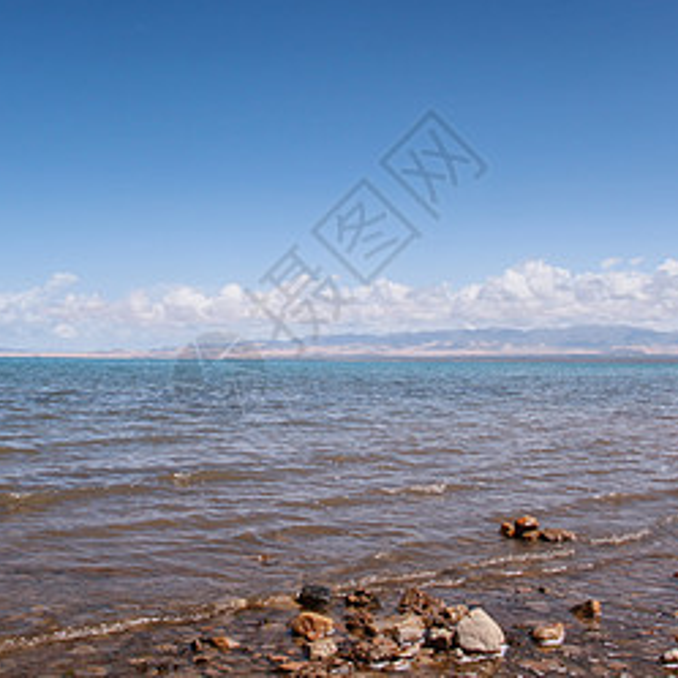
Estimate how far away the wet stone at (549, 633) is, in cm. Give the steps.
Edge pixels: (529, 636), (566, 632)
True span ≈ 37.2 cm
Span in pixels = √((566 − 529)² + (636 − 632)²) = 37 px
Focal length ≈ 710 px
Distance from the camera = focal length × true span / span in pixels = 710 × 37.2 / 37 = 713.8 cm
